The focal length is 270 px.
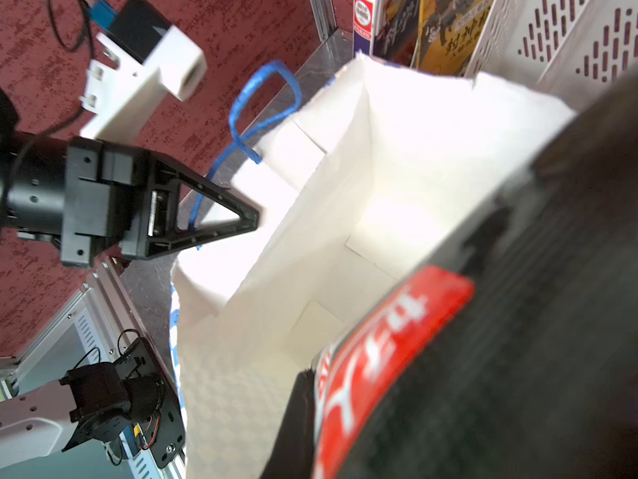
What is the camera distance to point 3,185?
0.140 metres

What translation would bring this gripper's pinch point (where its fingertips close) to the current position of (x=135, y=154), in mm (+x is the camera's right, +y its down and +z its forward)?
(-99, -93, 49)

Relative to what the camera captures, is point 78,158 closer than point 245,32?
Yes

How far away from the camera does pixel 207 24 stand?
47.8 cm

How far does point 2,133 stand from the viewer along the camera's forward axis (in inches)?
5.58

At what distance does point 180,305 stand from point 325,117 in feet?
0.542

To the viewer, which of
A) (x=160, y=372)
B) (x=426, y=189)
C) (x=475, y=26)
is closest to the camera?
(x=426, y=189)

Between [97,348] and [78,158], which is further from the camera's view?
[97,348]

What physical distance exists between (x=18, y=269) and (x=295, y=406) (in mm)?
691

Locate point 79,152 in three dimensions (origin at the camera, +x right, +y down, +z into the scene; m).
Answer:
(-0.121, -0.041, 0.131)

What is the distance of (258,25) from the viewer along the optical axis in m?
0.546

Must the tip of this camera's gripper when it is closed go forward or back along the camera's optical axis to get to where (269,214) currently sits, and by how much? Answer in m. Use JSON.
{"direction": "forward", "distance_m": 0.115}

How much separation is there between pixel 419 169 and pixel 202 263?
0.643 feet

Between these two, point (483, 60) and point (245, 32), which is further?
point (245, 32)

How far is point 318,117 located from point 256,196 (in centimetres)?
7.3

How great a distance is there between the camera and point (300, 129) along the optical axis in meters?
0.205

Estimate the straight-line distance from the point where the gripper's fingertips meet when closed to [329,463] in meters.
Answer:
0.036

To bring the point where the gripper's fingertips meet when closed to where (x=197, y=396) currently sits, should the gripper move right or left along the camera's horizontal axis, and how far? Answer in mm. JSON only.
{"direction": "left", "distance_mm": 79}

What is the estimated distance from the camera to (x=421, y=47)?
31.2 centimetres

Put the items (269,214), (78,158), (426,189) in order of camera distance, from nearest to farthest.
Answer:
1. (78,158)
2. (269,214)
3. (426,189)

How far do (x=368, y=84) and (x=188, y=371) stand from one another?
0.231m

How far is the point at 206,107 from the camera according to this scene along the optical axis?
0.565m

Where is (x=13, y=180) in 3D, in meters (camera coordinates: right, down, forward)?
(-0.168, -0.030, 0.142)

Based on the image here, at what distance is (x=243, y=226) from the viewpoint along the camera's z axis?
0.202 m

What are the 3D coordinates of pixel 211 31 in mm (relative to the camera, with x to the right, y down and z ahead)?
(-202, -362, 489)

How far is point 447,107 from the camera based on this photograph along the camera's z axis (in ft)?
0.589

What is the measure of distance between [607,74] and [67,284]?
994mm
